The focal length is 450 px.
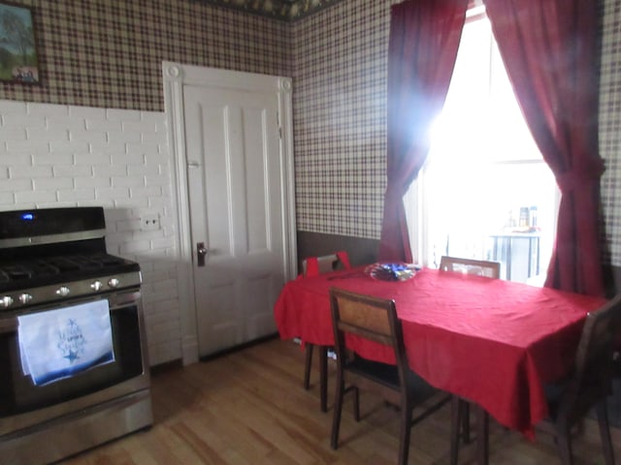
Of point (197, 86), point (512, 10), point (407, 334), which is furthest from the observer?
point (197, 86)

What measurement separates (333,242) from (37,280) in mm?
2144

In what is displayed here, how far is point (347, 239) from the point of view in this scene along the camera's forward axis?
3.51 metres

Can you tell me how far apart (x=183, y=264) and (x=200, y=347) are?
2.21 feet

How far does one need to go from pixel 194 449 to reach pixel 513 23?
2.78 metres

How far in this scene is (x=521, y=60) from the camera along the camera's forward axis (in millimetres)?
2312

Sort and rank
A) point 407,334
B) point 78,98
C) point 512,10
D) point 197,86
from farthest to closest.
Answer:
point 197,86, point 78,98, point 512,10, point 407,334

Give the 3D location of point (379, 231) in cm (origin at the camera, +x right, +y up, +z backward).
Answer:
(51, 1, -326)

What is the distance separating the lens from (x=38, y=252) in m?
2.60

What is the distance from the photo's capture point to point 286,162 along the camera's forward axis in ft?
12.6

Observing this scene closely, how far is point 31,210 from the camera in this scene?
2.57m

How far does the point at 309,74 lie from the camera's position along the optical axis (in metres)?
3.69

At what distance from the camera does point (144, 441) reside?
242cm

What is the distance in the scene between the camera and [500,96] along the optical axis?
275 centimetres

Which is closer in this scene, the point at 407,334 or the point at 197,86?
the point at 407,334

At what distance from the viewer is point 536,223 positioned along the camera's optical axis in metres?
2.97

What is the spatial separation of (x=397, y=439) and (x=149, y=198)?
86.0 inches

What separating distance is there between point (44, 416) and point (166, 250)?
130 centimetres

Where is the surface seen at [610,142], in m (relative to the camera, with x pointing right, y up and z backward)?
(1.45, 0.43, -2.15)

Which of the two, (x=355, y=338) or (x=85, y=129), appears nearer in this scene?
(x=355, y=338)

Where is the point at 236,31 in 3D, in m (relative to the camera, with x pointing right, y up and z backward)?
(-0.57, 1.56, -3.45)

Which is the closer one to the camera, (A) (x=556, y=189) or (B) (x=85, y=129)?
(A) (x=556, y=189)

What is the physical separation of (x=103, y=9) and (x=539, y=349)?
3.08 m
